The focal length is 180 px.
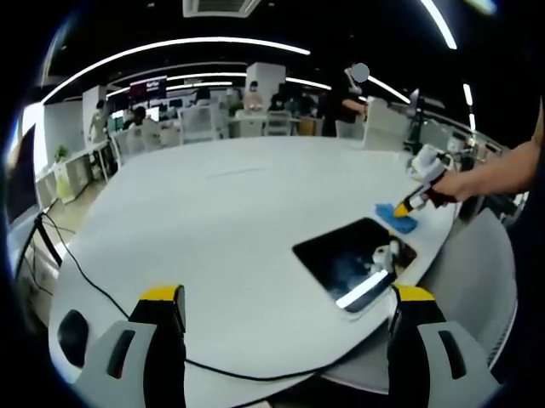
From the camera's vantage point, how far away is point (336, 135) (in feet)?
5.268

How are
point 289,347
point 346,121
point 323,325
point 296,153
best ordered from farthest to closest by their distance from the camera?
point 346,121 → point 296,153 → point 323,325 → point 289,347

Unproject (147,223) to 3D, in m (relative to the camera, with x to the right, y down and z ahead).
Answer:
(-0.304, 0.038, 0.329)

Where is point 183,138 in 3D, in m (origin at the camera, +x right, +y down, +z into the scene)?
(-1.151, -0.809, 1.806)

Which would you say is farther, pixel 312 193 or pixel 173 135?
pixel 173 135

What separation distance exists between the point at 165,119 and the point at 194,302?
2.987 metres

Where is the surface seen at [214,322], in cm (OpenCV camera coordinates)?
(-8.4, 14.6, 18.3)

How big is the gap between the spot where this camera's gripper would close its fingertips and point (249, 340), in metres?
0.122

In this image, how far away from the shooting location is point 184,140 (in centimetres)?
181.6

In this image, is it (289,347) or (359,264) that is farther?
(359,264)

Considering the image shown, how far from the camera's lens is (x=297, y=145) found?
1.035 metres

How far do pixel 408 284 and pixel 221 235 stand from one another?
360 mm

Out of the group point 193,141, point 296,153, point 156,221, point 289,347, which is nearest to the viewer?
point 289,347

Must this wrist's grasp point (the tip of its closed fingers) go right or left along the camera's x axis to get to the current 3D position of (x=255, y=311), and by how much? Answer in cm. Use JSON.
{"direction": "left", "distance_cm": 3.1}

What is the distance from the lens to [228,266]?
0.876 feet

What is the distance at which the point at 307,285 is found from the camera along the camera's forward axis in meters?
0.247

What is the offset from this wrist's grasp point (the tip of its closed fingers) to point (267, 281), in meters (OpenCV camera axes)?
(-0.017, 0.059, 0.125)

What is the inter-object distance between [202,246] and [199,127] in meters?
1.967

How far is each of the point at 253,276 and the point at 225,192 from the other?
0.928 feet

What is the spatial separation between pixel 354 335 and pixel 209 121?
217.8cm

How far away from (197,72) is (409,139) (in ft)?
12.149

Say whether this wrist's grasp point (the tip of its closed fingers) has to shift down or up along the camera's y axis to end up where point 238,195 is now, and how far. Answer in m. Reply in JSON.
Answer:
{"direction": "up", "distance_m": 0.080}

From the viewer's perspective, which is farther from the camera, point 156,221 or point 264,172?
point 264,172

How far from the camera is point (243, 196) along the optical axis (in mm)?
459

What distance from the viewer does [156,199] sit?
421 millimetres

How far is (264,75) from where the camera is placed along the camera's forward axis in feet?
9.407

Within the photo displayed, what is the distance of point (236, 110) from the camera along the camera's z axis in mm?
3035
